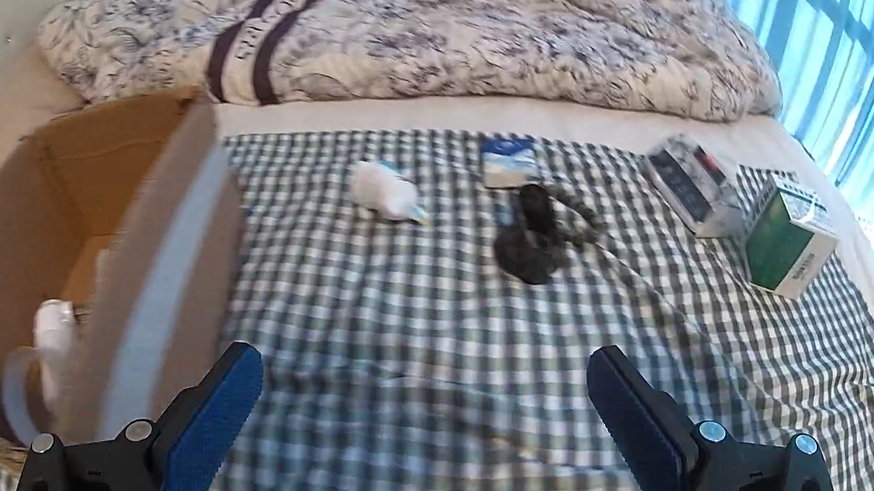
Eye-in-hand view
Width of the white bottle greater than 7 cm?

Nope

For my depth test, please say which of the checked cloth and the grey box is the farther object. Use a full sentence.

Looking at the checked cloth and the grey box, the one further back is the grey box.

Which object lies further away from the lens, the blue-white packet or the crumpled patterned duvet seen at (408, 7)? Use a full sentence.

Of the blue-white packet and the crumpled patterned duvet, the camera is farther from the crumpled patterned duvet.

